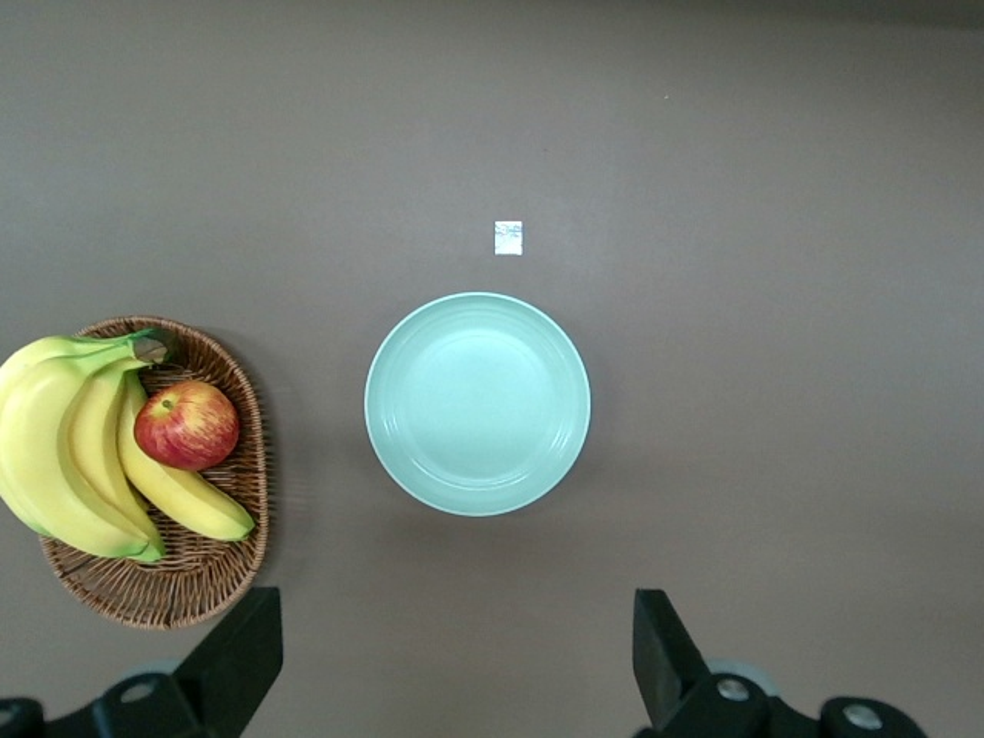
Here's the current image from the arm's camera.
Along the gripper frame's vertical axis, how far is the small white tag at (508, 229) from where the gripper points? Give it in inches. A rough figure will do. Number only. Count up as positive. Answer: 6
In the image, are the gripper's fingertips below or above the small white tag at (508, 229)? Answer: below
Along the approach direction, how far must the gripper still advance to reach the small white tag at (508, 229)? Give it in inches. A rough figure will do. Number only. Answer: 15
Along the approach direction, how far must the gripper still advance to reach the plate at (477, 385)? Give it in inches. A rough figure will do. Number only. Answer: 15
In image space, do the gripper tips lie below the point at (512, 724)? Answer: no
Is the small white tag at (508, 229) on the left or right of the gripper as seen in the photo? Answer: right
